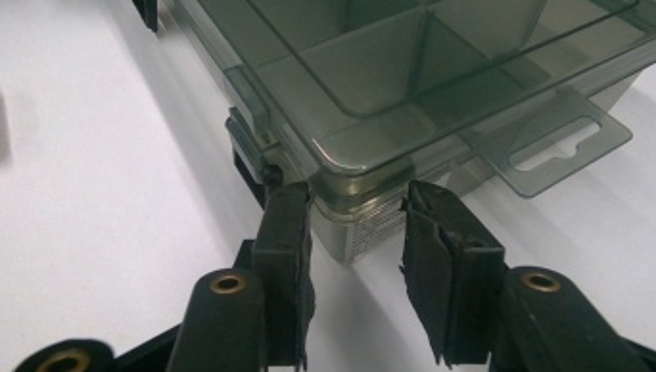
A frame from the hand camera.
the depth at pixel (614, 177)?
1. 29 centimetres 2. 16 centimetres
2.

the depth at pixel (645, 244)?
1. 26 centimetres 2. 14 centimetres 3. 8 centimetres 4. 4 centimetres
2.

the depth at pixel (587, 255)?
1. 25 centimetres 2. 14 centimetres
2.

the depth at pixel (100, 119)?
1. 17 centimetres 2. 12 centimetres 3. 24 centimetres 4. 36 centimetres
1.

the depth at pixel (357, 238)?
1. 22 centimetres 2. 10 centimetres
2.

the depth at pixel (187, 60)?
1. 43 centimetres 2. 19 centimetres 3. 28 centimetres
2.

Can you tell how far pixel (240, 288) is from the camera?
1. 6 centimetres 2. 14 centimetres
1.

